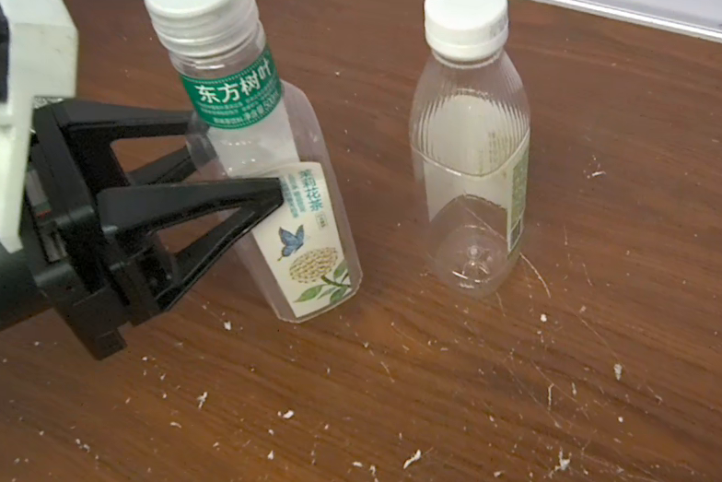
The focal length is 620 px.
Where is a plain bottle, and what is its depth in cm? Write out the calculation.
Location: (471, 105)
Endpoints: (409, 132), (529, 139)
Size in pixels = √((529 - 409)² + (139 - 132)²) = 120 px
Actual size ≈ 6.7 cm
Depth = focal length · actual size / size in pixels = 620 · 6.7 / 120 = 34.6 cm
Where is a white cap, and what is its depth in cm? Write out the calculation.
Location: (464, 1)
Endpoints: (424, 22), (507, 17)
Size in pixels = √((507 - 424)² + (22 - 17)²) = 83 px
Actual size ≈ 4.0 cm
Depth = focal length · actual size / size in pixels = 620 · 4.0 / 83 = 29.9 cm
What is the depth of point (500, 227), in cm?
38.9
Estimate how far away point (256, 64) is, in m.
0.27
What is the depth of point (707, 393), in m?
0.40
